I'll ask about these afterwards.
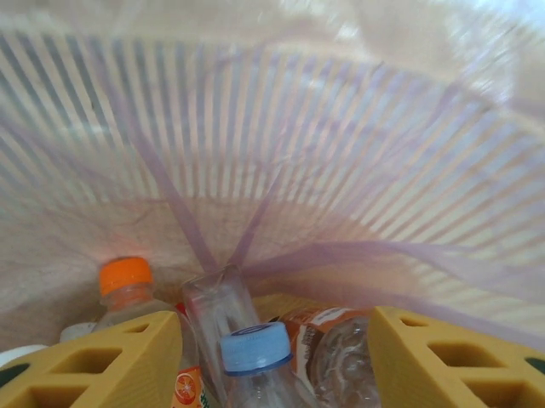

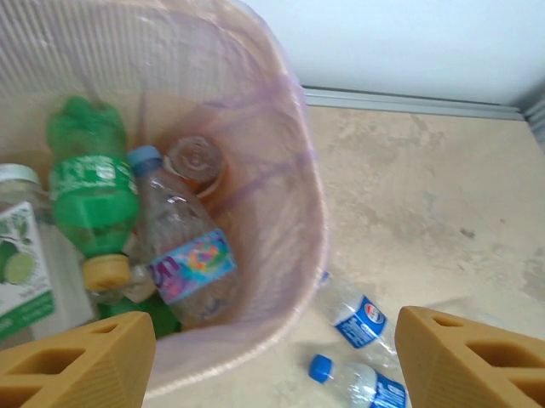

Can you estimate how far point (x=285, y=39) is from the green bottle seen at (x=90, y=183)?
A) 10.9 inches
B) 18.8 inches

B)

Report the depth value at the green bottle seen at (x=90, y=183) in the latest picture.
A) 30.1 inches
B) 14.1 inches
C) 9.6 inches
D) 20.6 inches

C)

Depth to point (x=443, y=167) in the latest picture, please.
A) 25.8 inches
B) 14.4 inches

A)

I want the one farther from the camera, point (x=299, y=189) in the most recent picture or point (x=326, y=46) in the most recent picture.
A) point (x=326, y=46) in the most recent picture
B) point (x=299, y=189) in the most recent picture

A)

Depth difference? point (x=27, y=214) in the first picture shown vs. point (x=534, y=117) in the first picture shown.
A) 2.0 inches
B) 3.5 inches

A)

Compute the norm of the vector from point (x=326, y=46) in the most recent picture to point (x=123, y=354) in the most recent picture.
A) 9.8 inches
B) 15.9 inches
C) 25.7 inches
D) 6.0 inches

C)

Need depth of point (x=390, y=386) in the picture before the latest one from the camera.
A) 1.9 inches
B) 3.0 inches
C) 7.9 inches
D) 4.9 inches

B)

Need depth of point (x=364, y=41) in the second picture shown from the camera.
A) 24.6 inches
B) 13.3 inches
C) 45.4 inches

A)

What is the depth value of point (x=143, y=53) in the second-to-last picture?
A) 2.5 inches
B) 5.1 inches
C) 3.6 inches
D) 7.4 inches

C)

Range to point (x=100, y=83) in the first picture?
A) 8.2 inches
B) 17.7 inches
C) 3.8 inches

C)

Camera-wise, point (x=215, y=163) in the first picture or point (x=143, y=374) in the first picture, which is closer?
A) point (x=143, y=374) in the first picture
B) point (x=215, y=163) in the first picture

A)

